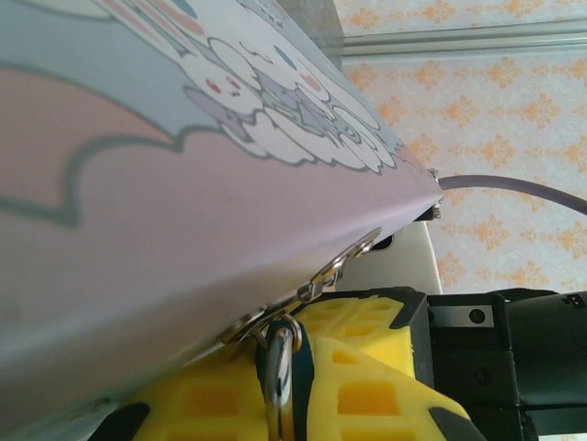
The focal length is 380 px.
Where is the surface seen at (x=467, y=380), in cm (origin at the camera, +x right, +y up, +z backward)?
(6.6, -6.1, -14.6)

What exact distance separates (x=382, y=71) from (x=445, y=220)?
0.31 meters

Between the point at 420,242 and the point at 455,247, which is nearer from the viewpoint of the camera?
the point at 420,242

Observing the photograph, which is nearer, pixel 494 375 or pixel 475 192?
pixel 494 375

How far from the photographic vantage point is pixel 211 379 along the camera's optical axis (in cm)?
7.0

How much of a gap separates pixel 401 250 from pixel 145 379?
5.56 inches

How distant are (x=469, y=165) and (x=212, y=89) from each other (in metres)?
0.69

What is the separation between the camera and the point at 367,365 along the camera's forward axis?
0.247 feet

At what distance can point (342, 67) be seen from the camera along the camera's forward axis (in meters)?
0.76

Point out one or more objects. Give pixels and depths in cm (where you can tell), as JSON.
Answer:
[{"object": "hasp", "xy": [339, 262]}, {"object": "tin", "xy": [172, 183], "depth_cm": 5.5}]

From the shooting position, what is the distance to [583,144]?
63.3 cm

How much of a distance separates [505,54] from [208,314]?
2.613 ft

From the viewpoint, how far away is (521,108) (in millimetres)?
666

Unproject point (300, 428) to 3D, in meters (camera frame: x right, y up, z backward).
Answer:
(0.001, -0.035, -0.064)

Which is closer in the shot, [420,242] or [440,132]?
[420,242]

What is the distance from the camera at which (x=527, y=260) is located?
63.8 centimetres

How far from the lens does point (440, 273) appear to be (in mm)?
676

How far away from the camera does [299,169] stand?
85 millimetres
